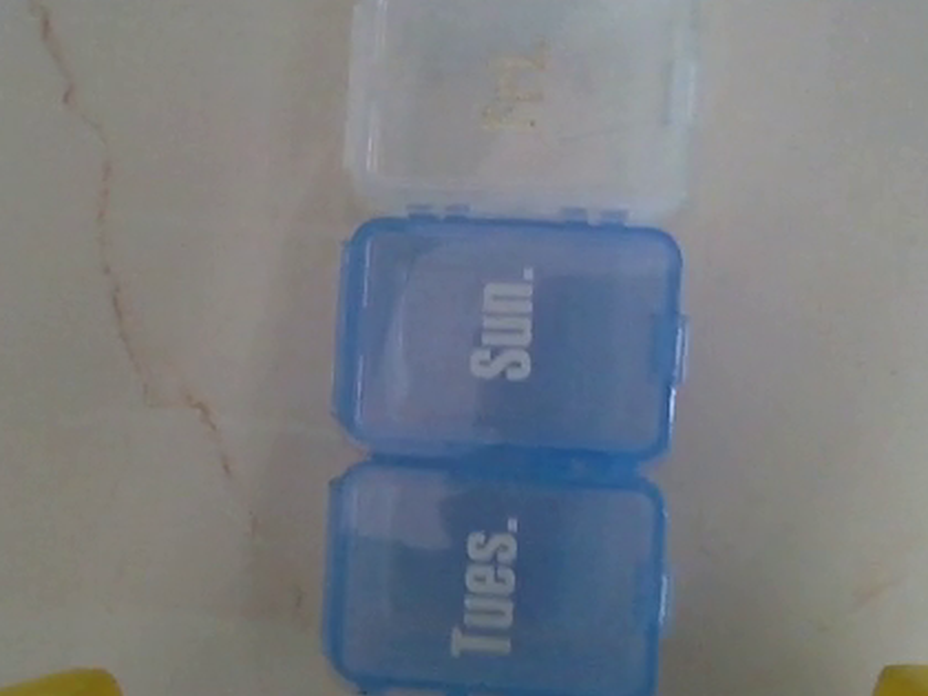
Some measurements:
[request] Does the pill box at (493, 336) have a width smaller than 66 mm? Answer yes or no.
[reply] yes
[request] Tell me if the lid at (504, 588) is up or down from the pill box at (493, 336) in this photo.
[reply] down
